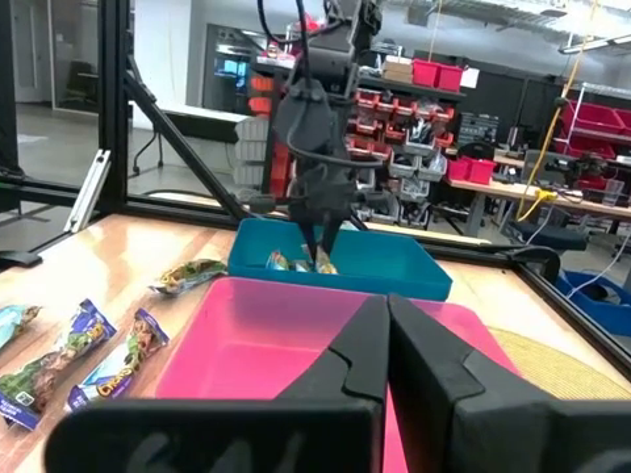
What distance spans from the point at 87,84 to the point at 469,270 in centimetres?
521.2

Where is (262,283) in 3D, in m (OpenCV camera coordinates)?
(-0.049, 0.044, 0.405)

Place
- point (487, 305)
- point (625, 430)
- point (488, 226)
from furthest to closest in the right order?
point (488, 226)
point (487, 305)
point (625, 430)

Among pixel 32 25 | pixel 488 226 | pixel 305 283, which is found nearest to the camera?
pixel 305 283

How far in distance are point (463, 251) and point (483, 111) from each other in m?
3.119

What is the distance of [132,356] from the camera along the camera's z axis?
348mm

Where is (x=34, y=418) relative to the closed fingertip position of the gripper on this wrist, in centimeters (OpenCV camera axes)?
(-21.1, 10.7, 19.5)

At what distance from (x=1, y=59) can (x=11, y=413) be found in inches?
105.51

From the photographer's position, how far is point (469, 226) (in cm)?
259.0

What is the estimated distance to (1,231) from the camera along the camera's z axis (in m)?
2.552

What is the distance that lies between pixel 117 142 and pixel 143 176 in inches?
130.24

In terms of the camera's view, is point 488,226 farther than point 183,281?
Yes

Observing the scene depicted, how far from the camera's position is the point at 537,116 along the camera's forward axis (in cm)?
341.9

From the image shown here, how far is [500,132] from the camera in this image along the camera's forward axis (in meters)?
3.477

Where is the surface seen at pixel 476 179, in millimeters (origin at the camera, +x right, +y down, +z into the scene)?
(854, -303, 2193)

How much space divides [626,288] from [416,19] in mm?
3149

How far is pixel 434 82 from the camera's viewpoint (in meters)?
2.051

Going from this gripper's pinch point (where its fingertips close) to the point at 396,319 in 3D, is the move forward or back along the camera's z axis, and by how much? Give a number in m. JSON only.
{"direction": "back", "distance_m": 0.021}

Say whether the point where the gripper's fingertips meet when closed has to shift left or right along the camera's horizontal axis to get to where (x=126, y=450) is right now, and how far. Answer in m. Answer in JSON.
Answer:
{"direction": "left", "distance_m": 0.034}

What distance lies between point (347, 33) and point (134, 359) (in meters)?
0.440

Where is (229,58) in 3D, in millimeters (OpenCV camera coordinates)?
(-845, -1764, 4255)

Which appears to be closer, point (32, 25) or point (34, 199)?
point (34, 199)

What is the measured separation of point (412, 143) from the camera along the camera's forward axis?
2.074m

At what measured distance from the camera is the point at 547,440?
0.115 feet

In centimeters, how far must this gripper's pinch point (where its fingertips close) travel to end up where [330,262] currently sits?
50.5

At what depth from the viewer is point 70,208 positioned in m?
0.734

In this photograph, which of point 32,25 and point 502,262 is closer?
point 502,262
